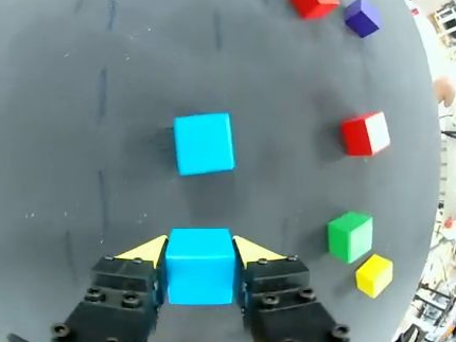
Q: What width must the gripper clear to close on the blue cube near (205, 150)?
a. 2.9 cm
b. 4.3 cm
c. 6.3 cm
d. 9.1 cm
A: a.
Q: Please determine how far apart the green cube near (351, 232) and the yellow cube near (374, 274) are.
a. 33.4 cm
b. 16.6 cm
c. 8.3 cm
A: c.
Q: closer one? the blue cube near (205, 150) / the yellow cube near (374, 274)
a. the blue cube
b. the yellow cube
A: a.
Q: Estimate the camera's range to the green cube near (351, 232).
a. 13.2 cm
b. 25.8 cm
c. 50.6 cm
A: a.
